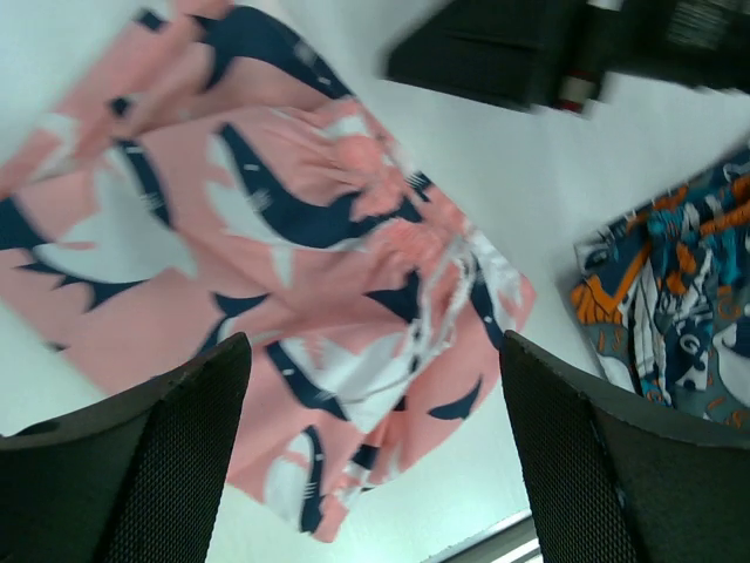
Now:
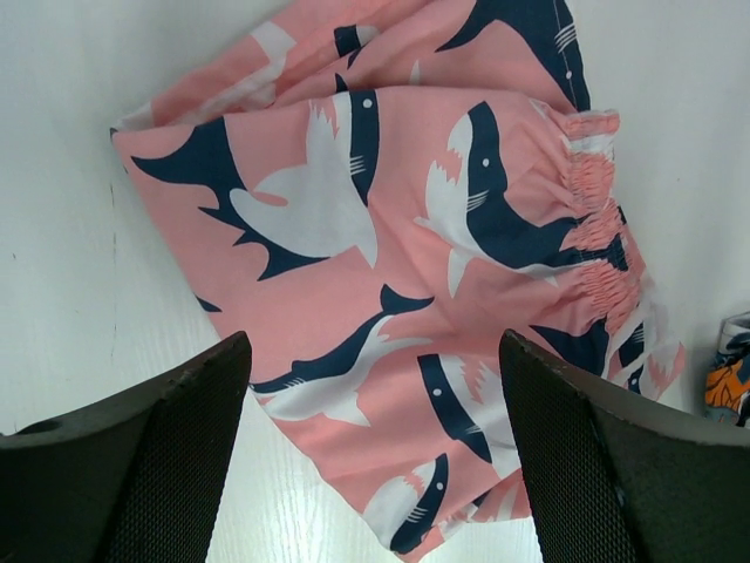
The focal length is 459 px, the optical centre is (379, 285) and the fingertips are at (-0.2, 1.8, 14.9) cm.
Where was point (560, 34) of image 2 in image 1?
[296, 51]
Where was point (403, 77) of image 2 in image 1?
[172, 121]
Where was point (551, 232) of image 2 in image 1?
[340, 208]
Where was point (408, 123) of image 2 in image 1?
[176, 155]
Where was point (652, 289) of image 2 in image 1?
[476, 233]
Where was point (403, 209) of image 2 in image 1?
[209, 225]
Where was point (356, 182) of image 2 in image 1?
[161, 214]
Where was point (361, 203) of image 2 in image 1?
[168, 229]
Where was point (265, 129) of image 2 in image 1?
[56, 192]
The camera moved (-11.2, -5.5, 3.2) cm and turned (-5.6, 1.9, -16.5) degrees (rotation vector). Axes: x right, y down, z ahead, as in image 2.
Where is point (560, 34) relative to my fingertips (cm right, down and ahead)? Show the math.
Match in image 1: (296, 51)
Lens distortion: small
Corrected for the turn = (296, 51) rotated by (5.6, -1.9, 16.5) degrees = (356, -27)
Parallax in x = 356 - 560 = -204 px
Pixels from centre = 356 - 379 = -23 px
Depth = (focal length · move right - pixels from centre · move ahead) / parallax = (459 · (-11.2) - (-23) · 3.2) / (-204) = (-5140.8 - (-73.6)) / (-204) = -5067.2 / (-204) = 24.8 cm
Right of the camera ≈ 10.0 cm
Down from the camera ≈ -13.7 cm
From the fingertips = (right, down, depth) - fingertips = (10.0, -13.7, 24.8) - (-0.2, 1.8, 14.9) = (10.2, -15.5, 9.9) cm
If I closed now, would that point be between the fingertips? no
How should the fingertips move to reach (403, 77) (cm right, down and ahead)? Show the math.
Match in image 1: (172, 121)
Lens distortion: small
Corrected for the turn = (172, 121) rotated by (5.6, -1.9, 16.5) degrees = (209, 7)
Parallax in x = 209 - 403 = -194 px
Pixels from centre = 209 - 379 = -170 px
Depth = (focal length · move right - pixels from centre · move ahead) / parallax = (459 · (-11.2) - (-170) · 3.2) / (-194) = (-5140.8 - (-544)) / (-194) = -4596.8 / (-194) = 23.7 cm
Right of the camera = (x - centre x) · depth / focal length = (403 - 379) · 23.7 / 459 = 1.2 cm
Down from the camera = (y - centre y) · depth / focal length = (77 - 285) · 23.7 / 459 = -10.7 cm
From the fingertips = (right, down, depth) - fingertips = (1.2, -10.7, 23.7) - (-0.2, 1.8, 14.9) = (1.4, -12.5, 8.8) cm
If I closed now, would that point be between the fingertips? no
